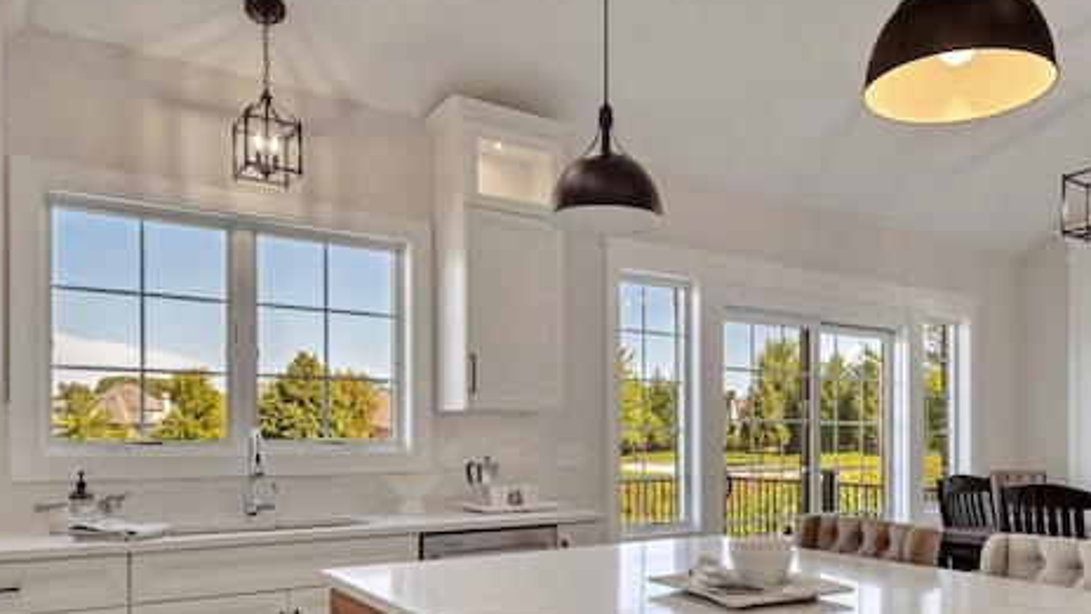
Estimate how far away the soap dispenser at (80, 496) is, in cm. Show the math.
Edge pixels: (82, 469), (82, 517)
True size ≈ 16.3 cm
Apparent size = 517 − 469 = 48 px
Focal length ≈ 880 px
Distance from the camera = focal length × true size ÷ apparent size = 880 × 16.3 ÷ 48 = 298.8 cm
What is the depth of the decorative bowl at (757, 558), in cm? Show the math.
Edge pixels: (727, 552), (795, 552)
True size ≈ 13.8 cm
Apparent size = 795 − 727 = 68 px
Distance from the camera = focal length × true size ÷ apparent size = 880 × 13.8 ÷ 68 = 178.6 cm
